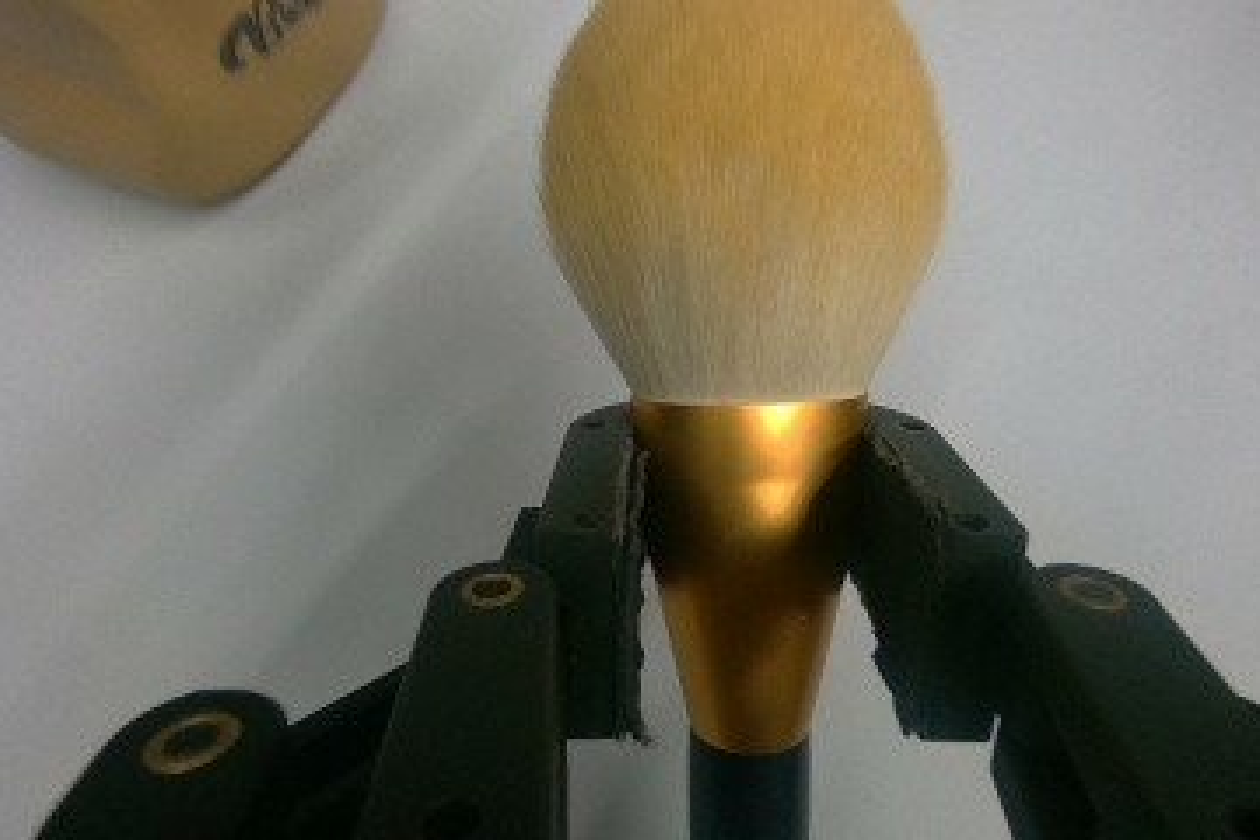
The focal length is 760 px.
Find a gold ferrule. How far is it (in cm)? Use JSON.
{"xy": [747, 463], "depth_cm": 7.7}
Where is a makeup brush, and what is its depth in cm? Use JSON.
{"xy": [743, 187], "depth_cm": 6.4}
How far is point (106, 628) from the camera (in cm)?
13.8
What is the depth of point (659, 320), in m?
0.072
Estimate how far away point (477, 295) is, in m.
0.161
